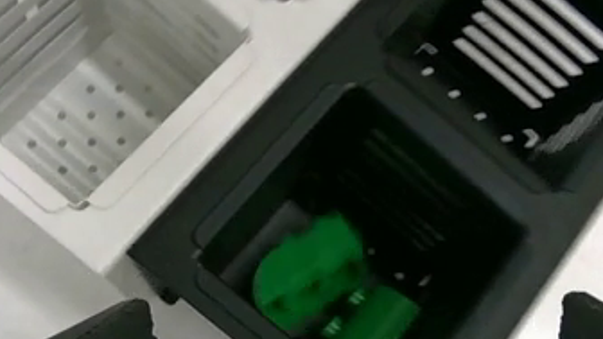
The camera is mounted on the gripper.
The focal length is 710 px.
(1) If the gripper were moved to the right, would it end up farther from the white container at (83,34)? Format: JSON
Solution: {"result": true}
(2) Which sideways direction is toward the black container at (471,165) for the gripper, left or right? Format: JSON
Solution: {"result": "right"}
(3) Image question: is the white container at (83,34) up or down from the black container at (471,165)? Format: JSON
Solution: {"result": "up"}
